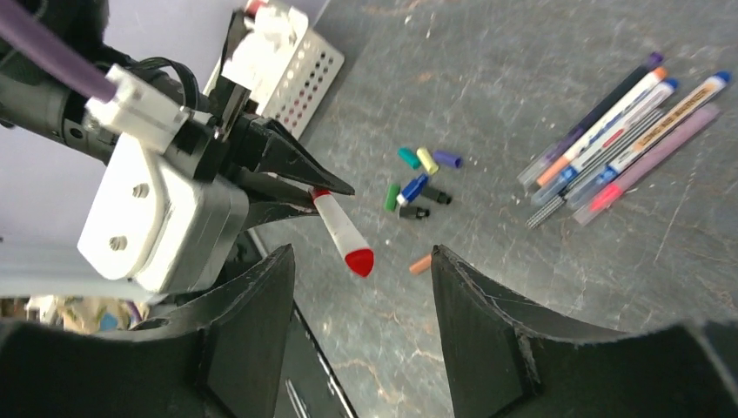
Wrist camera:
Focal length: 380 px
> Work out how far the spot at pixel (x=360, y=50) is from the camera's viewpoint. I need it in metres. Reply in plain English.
Somewhere near 0.530 metres.
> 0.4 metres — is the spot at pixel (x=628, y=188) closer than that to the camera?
yes
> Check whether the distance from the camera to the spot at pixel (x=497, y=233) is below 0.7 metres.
yes
